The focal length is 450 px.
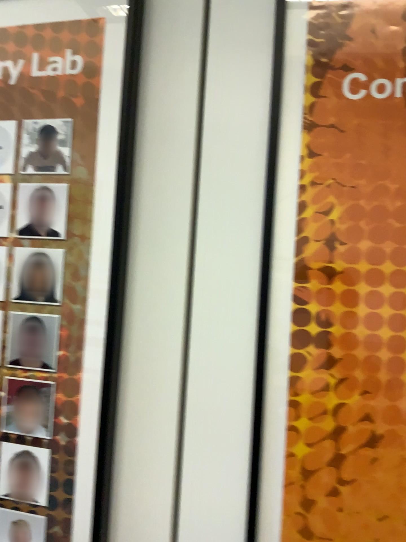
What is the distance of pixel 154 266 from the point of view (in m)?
0.60

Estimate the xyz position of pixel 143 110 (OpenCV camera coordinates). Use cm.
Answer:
(-8, -21, 62)

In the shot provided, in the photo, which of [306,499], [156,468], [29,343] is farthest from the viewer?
[29,343]

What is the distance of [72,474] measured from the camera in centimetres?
59

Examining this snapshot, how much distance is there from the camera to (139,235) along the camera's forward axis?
2.00 feet

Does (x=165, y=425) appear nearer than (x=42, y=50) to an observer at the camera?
Yes

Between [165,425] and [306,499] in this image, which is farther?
[165,425]

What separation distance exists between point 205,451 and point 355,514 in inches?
7.3

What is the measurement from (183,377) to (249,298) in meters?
0.13

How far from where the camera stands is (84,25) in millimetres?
623

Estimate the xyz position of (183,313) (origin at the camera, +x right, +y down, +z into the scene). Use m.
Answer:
(-0.02, 0.06, 0.58)

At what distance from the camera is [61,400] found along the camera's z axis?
0.60m

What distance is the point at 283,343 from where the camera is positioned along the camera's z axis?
0.53 meters

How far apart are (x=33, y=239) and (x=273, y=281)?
1.12 ft

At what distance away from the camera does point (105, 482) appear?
58cm

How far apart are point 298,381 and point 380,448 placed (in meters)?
0.11

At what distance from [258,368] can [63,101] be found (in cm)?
44

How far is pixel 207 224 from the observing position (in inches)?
23.1

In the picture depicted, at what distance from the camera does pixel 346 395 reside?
51cm

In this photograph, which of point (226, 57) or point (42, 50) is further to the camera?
point (42, 50)

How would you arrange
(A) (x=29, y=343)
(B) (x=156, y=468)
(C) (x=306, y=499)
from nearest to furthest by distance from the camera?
(C) (x=306, y=499) → (B) (x=156, y=468) → (A) (x=29, y=343)

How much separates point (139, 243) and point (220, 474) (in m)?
0.31

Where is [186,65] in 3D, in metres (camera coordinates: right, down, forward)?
(-0.02, -0.27, 0.60)
